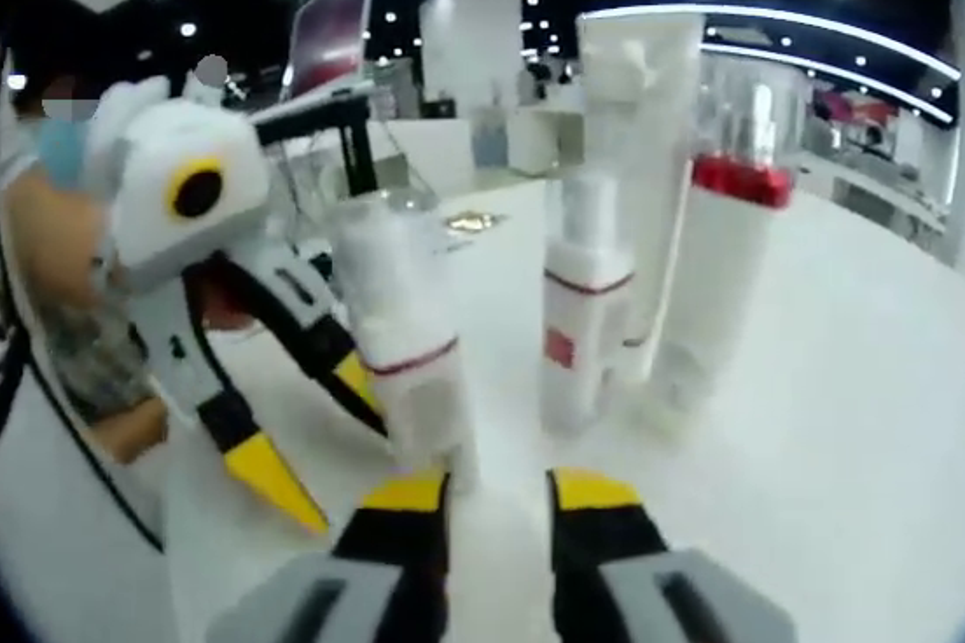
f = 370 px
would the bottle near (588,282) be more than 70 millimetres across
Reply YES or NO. NO
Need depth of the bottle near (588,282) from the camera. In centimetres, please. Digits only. 12.1
